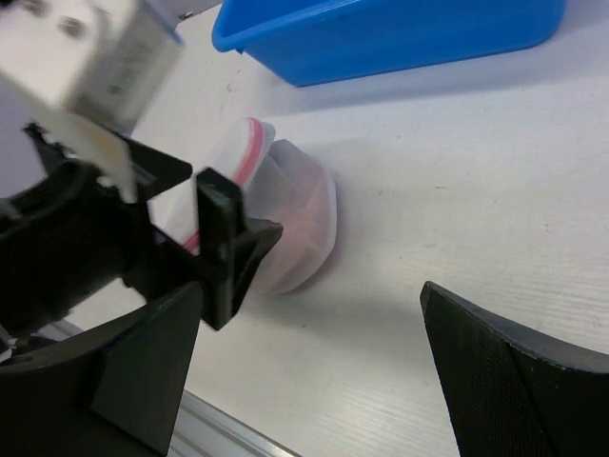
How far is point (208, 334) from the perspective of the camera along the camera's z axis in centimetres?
46.8

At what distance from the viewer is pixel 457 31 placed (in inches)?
13.39

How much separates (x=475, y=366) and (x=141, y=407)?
90 mm

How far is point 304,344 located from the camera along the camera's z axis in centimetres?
38.2

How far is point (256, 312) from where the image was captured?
0.434m

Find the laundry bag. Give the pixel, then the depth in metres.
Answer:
(300, 215), 0.346 metres

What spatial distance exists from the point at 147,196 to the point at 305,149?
0.332m

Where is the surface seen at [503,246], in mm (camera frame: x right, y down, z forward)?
(156, 9, 303)

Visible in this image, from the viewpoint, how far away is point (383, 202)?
38.3 centimetres

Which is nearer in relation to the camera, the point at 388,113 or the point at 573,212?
the point at 573,212

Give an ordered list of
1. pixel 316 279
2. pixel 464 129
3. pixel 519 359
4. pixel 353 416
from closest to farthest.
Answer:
1. pixel 519 359
2. pixel 353 416
3. pixel 464 129
4. pixel 316 279

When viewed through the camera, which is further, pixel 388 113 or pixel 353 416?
pixel 388 113

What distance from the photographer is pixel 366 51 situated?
1.321ft

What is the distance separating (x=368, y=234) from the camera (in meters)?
0.382

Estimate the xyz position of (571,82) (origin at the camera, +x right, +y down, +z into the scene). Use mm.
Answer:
(221, -130, 315)

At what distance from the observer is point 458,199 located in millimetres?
339

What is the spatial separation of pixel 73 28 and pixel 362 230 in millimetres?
307

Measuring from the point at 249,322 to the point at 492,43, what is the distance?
0.381m
